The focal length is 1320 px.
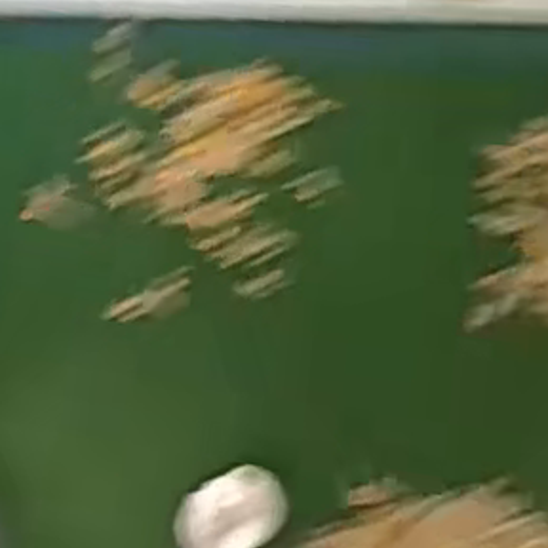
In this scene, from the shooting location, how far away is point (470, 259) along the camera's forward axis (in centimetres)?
44.6

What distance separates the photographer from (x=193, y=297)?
433mm

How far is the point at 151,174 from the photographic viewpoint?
0.46 meters

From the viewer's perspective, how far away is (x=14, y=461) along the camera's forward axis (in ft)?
1.28

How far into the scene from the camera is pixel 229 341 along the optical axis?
427 millimetres

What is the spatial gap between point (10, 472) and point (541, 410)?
6.55 inches

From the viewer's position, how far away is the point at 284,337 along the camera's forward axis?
16.82 inches

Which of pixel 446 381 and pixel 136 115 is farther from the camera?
pixel 136 115

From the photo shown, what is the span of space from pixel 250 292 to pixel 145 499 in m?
0.08

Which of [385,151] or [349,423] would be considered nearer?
[349,423]

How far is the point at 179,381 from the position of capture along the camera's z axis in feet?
1.37

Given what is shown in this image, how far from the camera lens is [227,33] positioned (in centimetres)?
49.3

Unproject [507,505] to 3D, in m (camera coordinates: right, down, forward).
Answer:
(0.064, 0.064, 0.380)

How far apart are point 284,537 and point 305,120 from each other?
6.10 inches

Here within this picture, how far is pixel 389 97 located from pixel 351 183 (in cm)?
3.9

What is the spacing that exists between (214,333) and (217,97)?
94 mm

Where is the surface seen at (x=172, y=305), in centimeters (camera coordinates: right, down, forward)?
(-3.3, 1.0, 43.2)

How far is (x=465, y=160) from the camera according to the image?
466 millimetres

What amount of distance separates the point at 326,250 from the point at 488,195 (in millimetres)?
60

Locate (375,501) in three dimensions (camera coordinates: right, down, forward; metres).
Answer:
(0.029, 0.066, 0.392)
